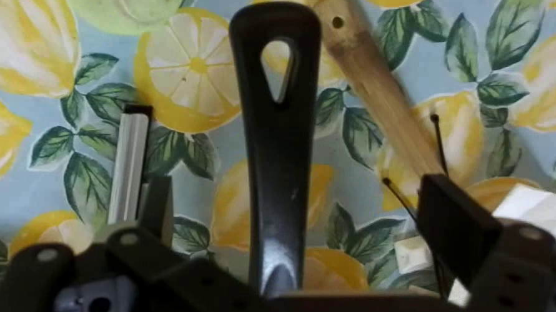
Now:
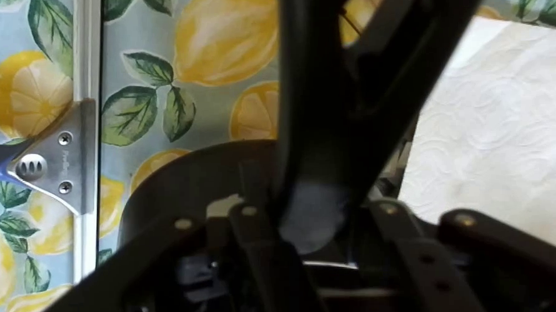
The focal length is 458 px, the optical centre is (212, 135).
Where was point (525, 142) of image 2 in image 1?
out of view
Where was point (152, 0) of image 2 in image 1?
[195, 166]
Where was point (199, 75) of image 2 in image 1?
[236, 239]
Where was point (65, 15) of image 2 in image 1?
[104, 177]
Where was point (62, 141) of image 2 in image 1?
out of view
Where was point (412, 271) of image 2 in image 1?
on the gripper
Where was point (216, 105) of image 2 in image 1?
hidden
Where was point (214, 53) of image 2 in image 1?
hidden
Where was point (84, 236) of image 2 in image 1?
out of view
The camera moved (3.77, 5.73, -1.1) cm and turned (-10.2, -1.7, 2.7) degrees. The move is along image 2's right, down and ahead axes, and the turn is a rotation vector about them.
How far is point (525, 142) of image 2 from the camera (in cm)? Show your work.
Same point in image 1: out of view, so can't triangulate
Depth ≈ 36.9 cm
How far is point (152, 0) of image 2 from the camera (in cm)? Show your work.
Same point in image 1: (195, 166)
Lens distortion: small
With the camera's turn undone = (195, 166) rotated by (10.2, 1.7, -2.7) degrees = (208, 85)
Shift in y = 85 − 0 = 85 px
Pixels from centre = 85 − 135 = -50 px
Depth = (focal length × move down − pixels from centre × move ahead) ÷ shift = (458 × 5.73 − (-50) × (-1.1)) ÷ 85 = (2624.34 − 55) ÷ 85 = 2569.34 ÷ 85 = 30.2 cm
